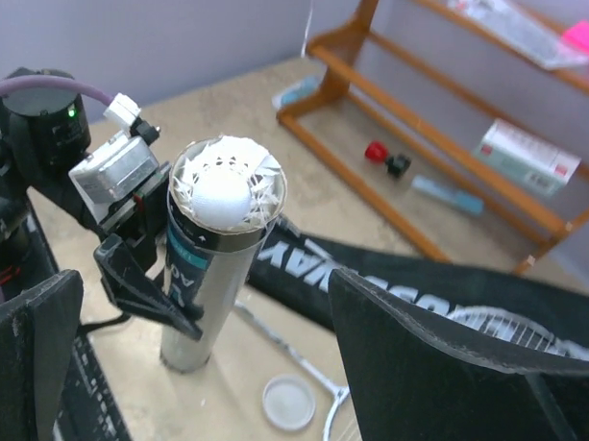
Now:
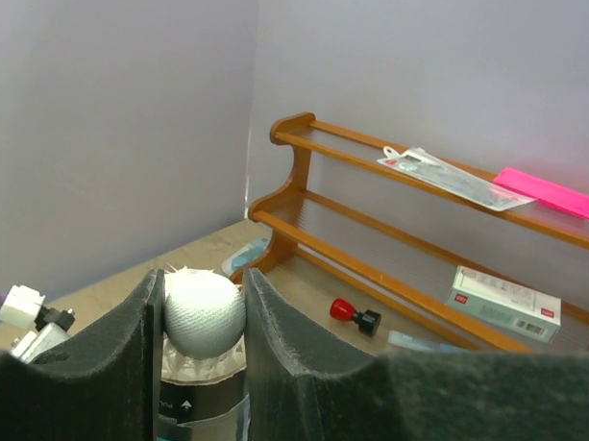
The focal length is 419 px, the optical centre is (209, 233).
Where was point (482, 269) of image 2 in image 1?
[518, 124]
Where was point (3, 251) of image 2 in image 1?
[74, 64]
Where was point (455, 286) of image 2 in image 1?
[486, 138]
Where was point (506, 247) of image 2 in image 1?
[550, 107]
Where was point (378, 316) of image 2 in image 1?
[407, 162]
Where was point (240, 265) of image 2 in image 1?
[288, 102]
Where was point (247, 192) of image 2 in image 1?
[308, 27]
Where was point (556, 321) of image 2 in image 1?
[566, 178]
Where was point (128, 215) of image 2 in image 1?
[187, 39]
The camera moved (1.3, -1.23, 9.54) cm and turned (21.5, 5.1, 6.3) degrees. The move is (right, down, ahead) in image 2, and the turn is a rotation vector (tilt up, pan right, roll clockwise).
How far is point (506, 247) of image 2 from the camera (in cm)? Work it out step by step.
Match in image 1: (550, 107)
Lens distortion: small
Without the rotation = (550, 107) rotated by (-21.5, -5.1, -6.3) degrees = (471, 240)
Parallax in x = 471 - 506 = -35 px
Pixels from centre = 471 - 209 = 262 px
Depth = (focal length * move right - pixels from centre * move ahead) / parallax = (419 * 1.3 - 262 * 9.54) / (-35) = (544.7 - 2499.48) / (-35) = -1954.78 / (-35) = 55.9 cm
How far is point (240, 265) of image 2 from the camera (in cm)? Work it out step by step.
Match in image 1: (288, 102)
Lens distortion: small
Without the rotation = (288, 102) rotated by (-21.5, -5.1, -6.3) degrees = (241, 258)
Parallax in y = 258 - 265 = -7 px, too small to triangulate
Depth: about 83.7 cm
